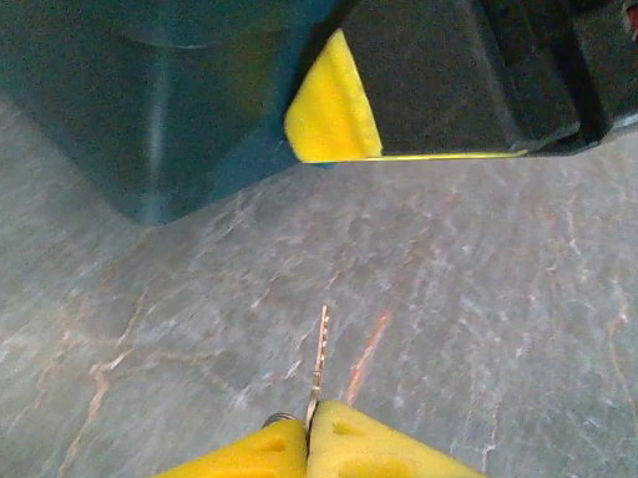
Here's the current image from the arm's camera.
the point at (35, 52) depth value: 14 centimeters
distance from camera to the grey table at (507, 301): 30 centimeters
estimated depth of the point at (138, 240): 19 centimeters
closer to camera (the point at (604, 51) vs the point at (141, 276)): the point at (604, 51)
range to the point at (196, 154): 15 centimeters
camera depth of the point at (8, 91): 18 centimeters
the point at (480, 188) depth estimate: 33 centimeters
